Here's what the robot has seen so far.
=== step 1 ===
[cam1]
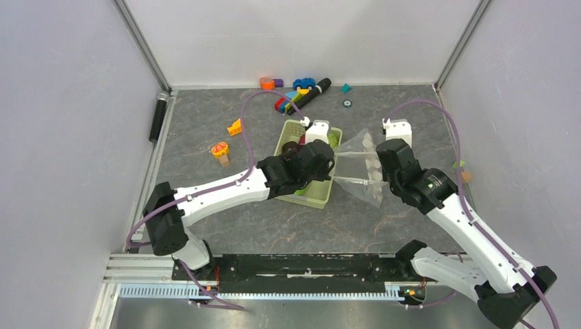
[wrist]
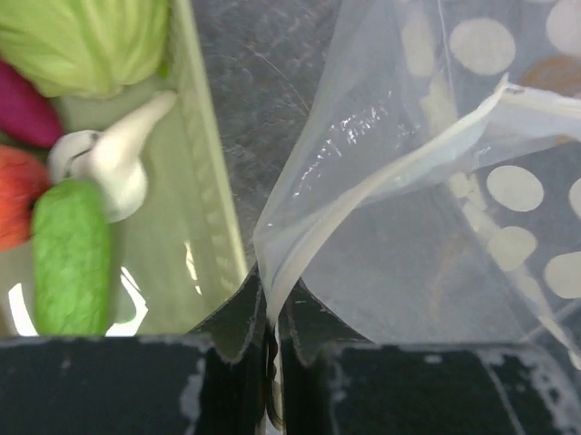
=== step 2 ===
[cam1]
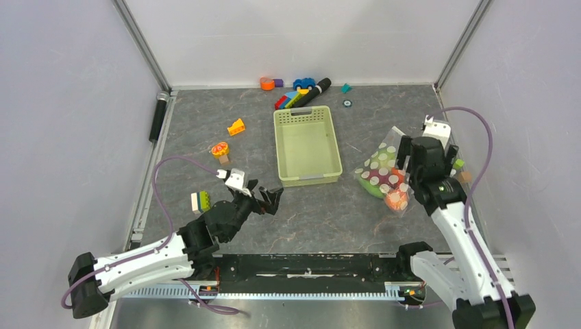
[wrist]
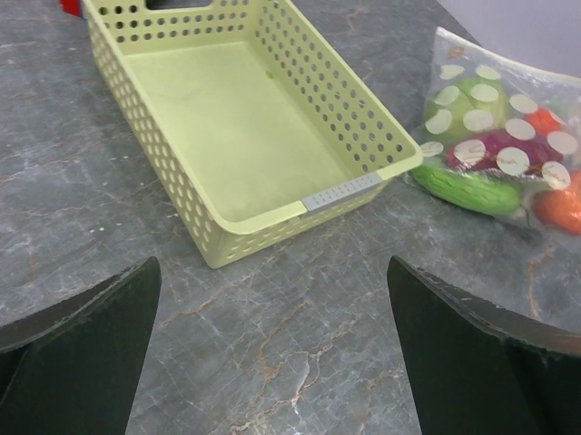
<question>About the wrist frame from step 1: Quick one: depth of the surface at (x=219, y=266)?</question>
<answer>10.4 in.</answer>
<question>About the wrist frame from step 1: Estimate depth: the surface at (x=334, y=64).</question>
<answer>12.6 in.</answer>
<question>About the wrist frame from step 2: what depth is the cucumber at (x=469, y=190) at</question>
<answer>16.6 in.</answer>
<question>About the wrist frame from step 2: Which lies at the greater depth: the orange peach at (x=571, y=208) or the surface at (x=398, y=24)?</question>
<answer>The surface at (x=398, y=24).</answer>
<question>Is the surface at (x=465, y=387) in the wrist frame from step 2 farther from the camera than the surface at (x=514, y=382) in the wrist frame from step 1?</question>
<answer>Yep.</answer>
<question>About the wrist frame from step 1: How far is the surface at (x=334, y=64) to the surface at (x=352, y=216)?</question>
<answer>5.0 in.</answer>
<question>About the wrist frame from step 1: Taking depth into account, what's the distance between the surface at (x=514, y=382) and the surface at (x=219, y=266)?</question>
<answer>9.5 in.</answer>
